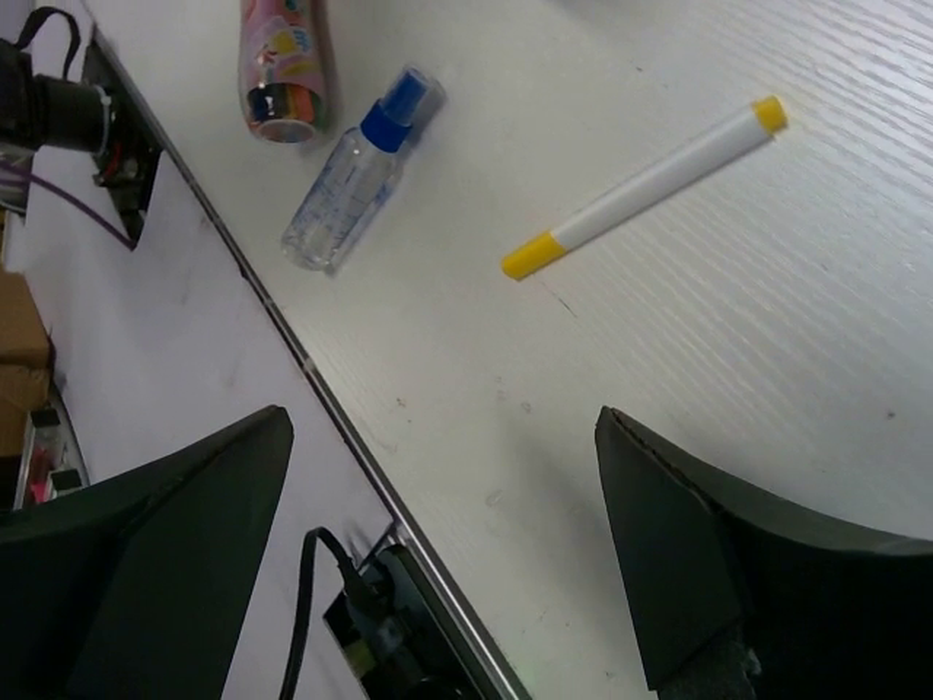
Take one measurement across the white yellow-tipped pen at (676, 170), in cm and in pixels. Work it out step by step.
Physical span: about 12.2 cm
Endpoints: (503, 270), (781, 110)
Span in pixels = sqrt((781 - 503)^2 + (270 - 110)^2) = 321 px
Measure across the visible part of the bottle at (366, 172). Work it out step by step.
Physical span: about 3.7 cm
Endpoints: (332, 152), (392, 188)
Span in pixels = sqrt((392 - 332)^2 + (188 - 152)^2) = 70 px
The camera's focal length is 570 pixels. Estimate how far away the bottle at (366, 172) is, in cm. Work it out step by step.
Distance from the camera = focal length * physical span / span in pixels = 570 * 3.7 / 70 = 30.1 cm
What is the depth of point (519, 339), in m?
0.269
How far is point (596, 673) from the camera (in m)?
0.256
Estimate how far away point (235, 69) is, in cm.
41.4
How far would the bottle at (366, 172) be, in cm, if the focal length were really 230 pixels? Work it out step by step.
Distance from the camera = focal length * physical span / span in pixels = 230 * 3.7 / 70 = 12.2 cm
